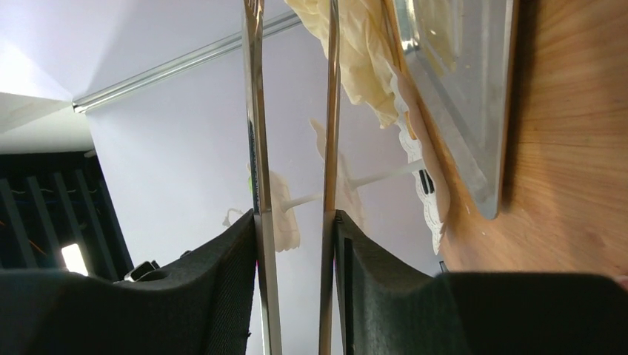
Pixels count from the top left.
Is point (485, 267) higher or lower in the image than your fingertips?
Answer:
lower
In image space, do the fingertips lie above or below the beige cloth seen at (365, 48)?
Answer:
below
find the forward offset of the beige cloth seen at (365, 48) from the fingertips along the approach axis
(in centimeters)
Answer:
39.3 cm
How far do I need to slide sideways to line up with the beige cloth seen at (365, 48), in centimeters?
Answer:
right 9.0 cm
